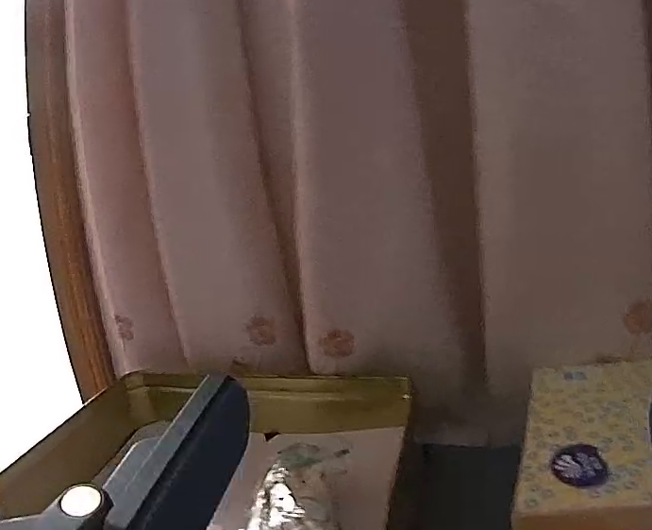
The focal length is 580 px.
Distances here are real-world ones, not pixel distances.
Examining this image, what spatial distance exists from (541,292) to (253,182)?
17.0 centimetres

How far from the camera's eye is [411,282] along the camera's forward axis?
0.31m

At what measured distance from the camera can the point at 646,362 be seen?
0.27 m

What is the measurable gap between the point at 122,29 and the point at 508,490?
33.2 centimetres

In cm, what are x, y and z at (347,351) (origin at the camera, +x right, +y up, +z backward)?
(1.1, -4.9, -32.6)

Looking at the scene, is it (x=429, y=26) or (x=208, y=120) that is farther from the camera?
(x=208, y=120)

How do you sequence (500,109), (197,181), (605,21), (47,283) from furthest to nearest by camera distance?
(47,283)
(197,181)
(500,109)
(605,21)

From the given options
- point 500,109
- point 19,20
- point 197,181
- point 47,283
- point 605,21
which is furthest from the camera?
point 47,283

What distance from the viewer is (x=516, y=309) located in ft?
0.98

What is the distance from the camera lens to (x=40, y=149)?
0.45 meters

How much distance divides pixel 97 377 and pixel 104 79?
27.6 centimetres

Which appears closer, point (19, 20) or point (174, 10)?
point (174, 10)

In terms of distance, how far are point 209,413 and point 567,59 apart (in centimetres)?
22.7

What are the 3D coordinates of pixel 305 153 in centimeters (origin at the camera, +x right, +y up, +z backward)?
(-1.1, 5.4, -28.0)

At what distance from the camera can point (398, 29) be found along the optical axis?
26.5 cm

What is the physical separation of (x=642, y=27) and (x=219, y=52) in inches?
8.70

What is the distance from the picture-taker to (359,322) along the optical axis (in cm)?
31.8

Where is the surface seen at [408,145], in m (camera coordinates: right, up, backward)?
(0.040, 0.059, -0.281)

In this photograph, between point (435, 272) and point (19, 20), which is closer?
point (435, 272)

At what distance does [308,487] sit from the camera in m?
0.24

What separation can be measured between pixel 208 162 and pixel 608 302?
0.757 feet

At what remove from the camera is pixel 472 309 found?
311 mm

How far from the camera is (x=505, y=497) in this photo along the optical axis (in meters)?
0.27
